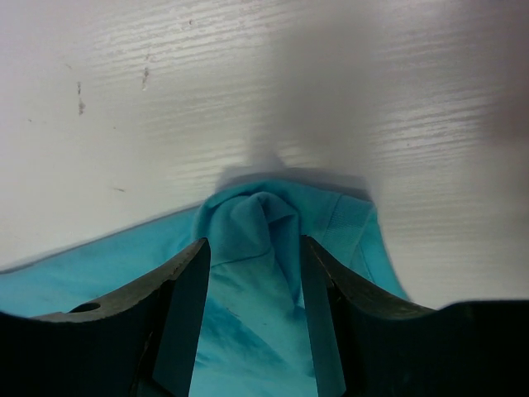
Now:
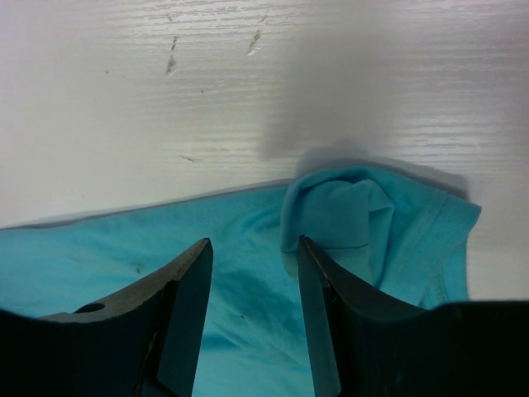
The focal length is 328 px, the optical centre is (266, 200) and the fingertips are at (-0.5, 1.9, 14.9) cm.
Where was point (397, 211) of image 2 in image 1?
[301, 217]
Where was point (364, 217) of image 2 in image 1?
[261, 227]
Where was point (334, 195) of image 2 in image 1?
[235, 211]
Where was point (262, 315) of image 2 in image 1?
[211, 330]
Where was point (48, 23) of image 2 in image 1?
out of view
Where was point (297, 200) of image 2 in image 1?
[206, 220]
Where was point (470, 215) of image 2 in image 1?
[362, 212]
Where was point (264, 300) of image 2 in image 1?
[212, 316]
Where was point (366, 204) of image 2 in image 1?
[262, 215]
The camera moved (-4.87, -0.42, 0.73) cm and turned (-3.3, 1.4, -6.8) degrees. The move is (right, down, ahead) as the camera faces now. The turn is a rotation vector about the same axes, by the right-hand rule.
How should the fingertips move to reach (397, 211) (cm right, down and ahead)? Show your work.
In image 1: (301, 217)
Lens distortion: small
With the camera's turn undone = (301, 217) rotated by (3.3, -1.4, 6.8) degrees = (292, 202)
Disparity in x = 292 - 397 = -105 px
Pixels from centre = 292 - 266 = 26 px
Depth = (focal length * move right - pixels from centre * move ahead) / disparity = (328 * (-4.87) - 26 * 0.73) / (-105) = (-1597.36 - 18.98) / (-105) = -1616.34 / (-105) = 15.4 cm
Right of the camera = (x - centre x) * depth / focal length = (397 - 266) * 15.4 / 328 = 6.2 cm
Down from the camera = (y - centre y) * depth / focal length = (211 - 200) * 15.4 / 328 = 0.5 cm
Offset = (right, down, depth) - fingertips = (6.2, 0.5, 15.4) - (-0.5, 1.9, 14.9) = (6.7, -1.4, 0.5) cm
If I closed now, would that point be between the fingertips? no
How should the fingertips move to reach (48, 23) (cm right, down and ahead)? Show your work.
In image 1: out of view, so can't triangulate
Estimated depth ≈ 16.0 cm
Right of the camera ≈ -10.8 cm
Down from the camera ≈ -8.8 cm
Offset = (right, down, depth) - fingertips = (-10.8, -8.8, 16.0) - (-0.5, 1.9, 14.9) = (-10.3, -10.7, 1.1) cm
If I closed now, would that point be between the fingertips? no
